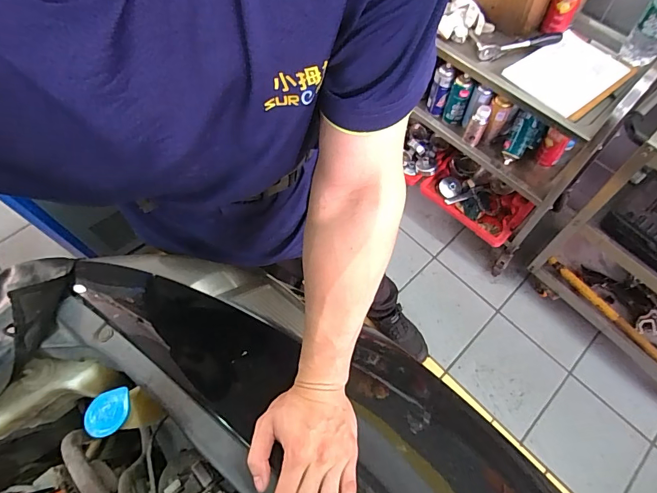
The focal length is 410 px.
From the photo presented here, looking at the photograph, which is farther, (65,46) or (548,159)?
(548,159)

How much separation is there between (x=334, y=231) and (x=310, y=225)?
0.032 metres

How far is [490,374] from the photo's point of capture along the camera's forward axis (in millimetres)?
1406

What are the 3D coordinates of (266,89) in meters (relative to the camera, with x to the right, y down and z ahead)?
(-0.042, -0.110, 0.284)

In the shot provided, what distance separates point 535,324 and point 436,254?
44.2cm

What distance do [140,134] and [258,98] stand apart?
84 mm

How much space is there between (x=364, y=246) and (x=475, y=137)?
3.377ft

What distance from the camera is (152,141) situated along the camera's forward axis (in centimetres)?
30.7

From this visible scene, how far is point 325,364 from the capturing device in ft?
1.585

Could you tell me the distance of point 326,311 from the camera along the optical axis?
1.460ft

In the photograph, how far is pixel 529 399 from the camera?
136.5 cm

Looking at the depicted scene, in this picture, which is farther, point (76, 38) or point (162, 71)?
point (162, 71)

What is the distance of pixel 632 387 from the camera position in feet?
4.408

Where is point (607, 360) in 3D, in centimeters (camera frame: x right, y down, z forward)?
(98.6, 40.0, 139.5)

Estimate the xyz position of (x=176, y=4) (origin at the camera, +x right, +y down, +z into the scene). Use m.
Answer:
(-0.080, -0.130, 0.221)

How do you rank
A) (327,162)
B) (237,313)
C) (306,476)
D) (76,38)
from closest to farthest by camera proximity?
(76,38) → (327,162) → (306,476) → (237,313)

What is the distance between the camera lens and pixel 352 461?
1.543 feet

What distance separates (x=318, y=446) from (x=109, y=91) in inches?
15.32

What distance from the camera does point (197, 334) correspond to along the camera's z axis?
0.615 meters

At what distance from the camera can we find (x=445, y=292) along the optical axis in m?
1.548

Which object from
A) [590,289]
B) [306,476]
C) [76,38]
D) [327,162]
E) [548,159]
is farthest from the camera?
[590,289]

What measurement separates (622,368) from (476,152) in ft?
2.966

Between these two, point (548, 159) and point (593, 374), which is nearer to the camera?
point (548, 159)
